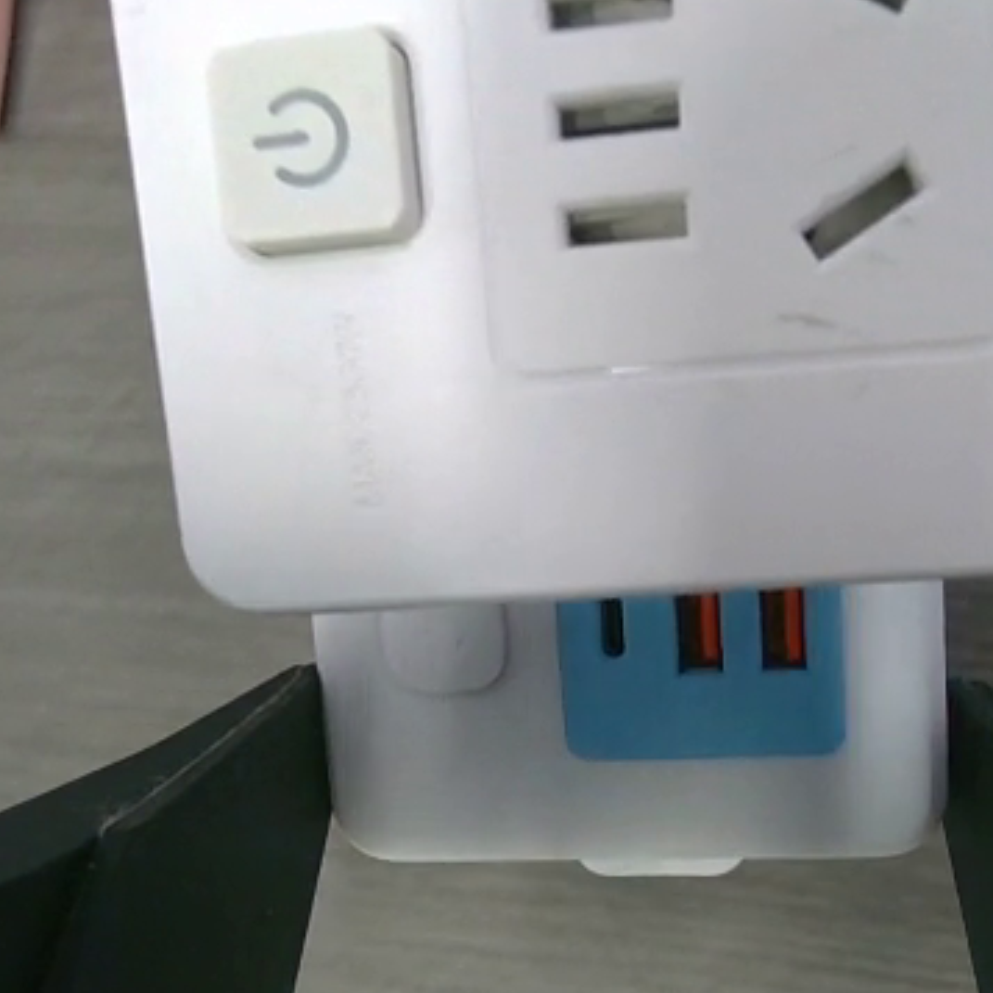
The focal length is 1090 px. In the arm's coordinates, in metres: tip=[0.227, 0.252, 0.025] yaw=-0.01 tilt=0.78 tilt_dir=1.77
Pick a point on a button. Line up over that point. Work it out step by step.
Button: at (312, 109)
Going straight down, the gripper lands at: (640, 711)
Offset right in the picture ≈ -0.016 m
Offset up in the picture ≈ 0.064 m
Picture right, in the arm's axes = (cos(yaw), sin(yaw)) = (cos(-0.01), sin(-0.01)) = (1.000, -0.010)
Picture up, in the arm's axes = (-sin(yaw), cos(yaw)) = (0.010, 1.000)
Move = offset right × picture right + offset up × picture up = -0.016 × (1.000, -0.010) + 0.064 × (0.010, 1.000) = (-0.015, 0.064) m
Target = tip + move = (0.227, 0.252) + (-0.015, 0.064) = (0.212, 0.316) m
Length of the move = √((-0.015)² + 0.064²) = 0.066 m
Already lined up (within 0.02 m)? 0.066 ≥ 0.02, so no
